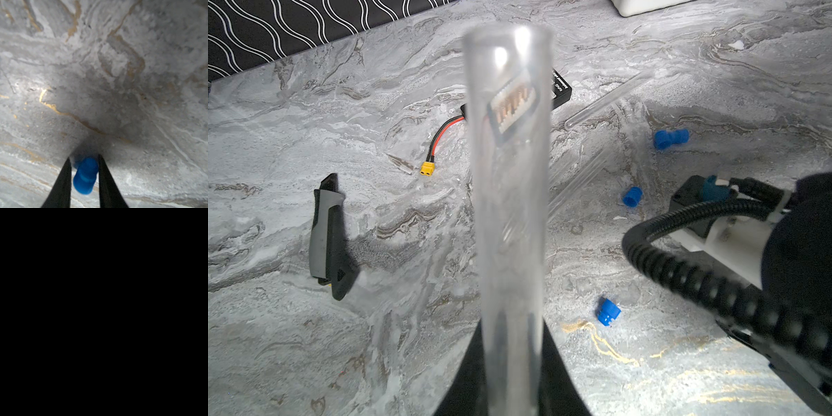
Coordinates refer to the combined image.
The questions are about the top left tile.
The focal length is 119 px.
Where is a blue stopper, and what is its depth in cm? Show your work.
Position in the image: (85, 175)
Endpoints: (76, 172), (96, 179)
Apparent size = √((96 - 76)² + (179 - 172)²) = 21 px
Physical size ≈ 1.5 cm
Distance from the camera = focal length · physical size / apparent size = 119 · 1.5 / 21 = 8.5 cm
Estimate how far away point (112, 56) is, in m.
0.062
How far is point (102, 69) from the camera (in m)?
0.064
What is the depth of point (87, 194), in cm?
8.5
